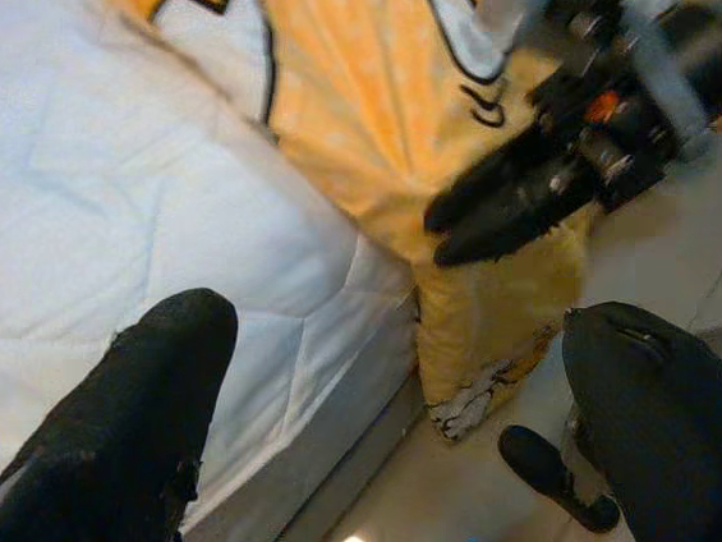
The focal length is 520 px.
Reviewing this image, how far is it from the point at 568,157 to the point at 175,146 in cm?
22.9

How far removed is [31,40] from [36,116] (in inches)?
3.12

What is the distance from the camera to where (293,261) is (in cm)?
31.7

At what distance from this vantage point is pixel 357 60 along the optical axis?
31.2 cm

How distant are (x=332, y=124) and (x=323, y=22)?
61mm

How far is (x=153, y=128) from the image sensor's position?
33.4 centimetres

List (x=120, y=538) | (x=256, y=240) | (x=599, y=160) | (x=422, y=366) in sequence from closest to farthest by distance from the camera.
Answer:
(x=120, y=538) → (x=599, y=160) → (x=256, y=240) → (x=422, y=366)

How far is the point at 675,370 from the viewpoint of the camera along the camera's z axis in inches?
2.95

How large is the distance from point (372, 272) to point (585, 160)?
0.156m

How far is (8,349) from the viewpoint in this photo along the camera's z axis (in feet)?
0.900

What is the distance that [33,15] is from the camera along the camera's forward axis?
1.285ft

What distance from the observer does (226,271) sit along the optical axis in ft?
0.989

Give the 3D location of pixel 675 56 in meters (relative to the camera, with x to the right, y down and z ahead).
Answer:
(0.124, -0.084, 0.208)

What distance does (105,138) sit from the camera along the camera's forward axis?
0.333 meters

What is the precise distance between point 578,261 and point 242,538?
14.67 inches

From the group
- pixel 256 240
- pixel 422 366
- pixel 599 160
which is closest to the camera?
pixel 599 160

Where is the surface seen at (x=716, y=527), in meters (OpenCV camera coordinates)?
(0.042, 0.031, 0.063)

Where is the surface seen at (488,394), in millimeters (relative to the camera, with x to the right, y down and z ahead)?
(174, 169, 712)

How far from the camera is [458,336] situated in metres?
0.461

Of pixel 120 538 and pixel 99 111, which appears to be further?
pixel 99 111

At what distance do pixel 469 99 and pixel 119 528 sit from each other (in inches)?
12.18

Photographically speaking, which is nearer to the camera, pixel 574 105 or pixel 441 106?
pixel 574 105

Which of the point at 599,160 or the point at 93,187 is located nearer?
the point at 599,160
